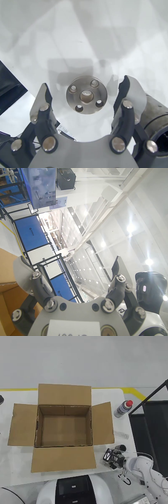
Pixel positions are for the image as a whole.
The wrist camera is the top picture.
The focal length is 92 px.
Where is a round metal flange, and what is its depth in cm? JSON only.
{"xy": [86, 95], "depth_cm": 12.1}
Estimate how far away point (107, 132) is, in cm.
16.8
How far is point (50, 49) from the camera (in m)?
0.129
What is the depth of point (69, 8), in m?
0.113
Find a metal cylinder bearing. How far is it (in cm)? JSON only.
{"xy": [166, 126], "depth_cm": 8.0}
